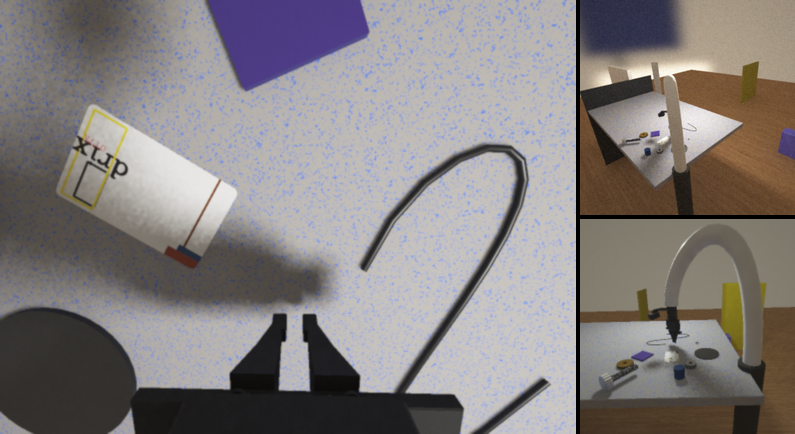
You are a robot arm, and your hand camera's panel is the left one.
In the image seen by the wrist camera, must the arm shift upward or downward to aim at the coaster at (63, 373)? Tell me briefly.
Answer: In the picture, down.
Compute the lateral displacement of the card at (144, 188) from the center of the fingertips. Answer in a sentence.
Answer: My estimate is 0.081 m to the left.
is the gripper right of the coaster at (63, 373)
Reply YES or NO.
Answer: YES
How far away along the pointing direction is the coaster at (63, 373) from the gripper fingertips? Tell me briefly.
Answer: Roughly 0.013 m.
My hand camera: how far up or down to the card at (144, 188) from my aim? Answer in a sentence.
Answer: That's 0.069 m up, gripper frame.
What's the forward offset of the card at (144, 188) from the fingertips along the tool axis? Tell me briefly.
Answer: 0.012 m or so.
